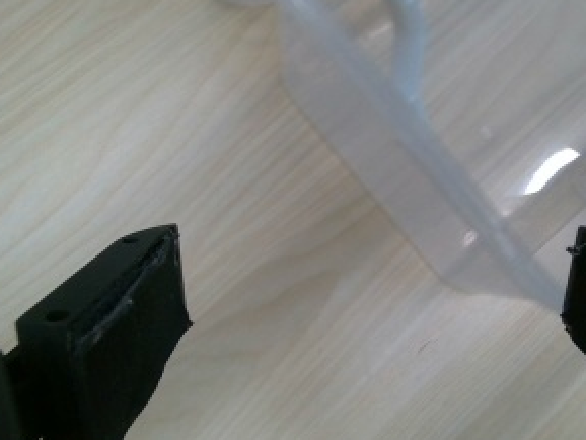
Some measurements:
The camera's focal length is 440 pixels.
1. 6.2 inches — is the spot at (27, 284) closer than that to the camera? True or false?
False.
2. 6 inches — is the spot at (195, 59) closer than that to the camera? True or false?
False.
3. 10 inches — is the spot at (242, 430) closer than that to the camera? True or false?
True.
